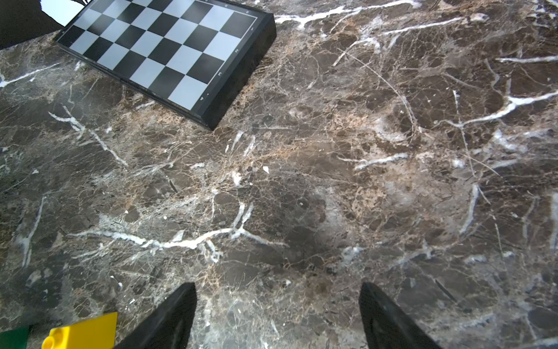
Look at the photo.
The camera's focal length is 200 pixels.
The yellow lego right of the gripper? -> No
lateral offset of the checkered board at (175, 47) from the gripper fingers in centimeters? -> 11.9 left
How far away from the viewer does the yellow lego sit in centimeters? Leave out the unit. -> 15.3
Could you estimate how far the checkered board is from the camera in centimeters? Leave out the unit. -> 22.8
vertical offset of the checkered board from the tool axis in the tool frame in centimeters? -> 11.3 up
